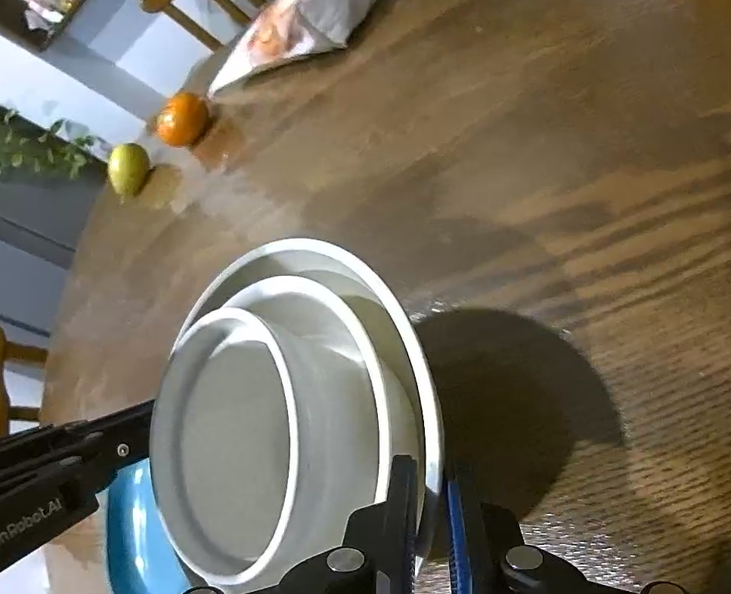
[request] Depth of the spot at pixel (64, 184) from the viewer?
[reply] about 49.9 inches
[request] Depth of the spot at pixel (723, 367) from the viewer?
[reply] about 4.8 inches
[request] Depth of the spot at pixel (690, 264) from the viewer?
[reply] about 5.6 inches
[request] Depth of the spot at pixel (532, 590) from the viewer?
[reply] about 2.6 inches
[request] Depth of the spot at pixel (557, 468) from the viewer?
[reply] about 5.8 inches
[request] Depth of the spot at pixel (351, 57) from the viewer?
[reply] about 13.4 inches
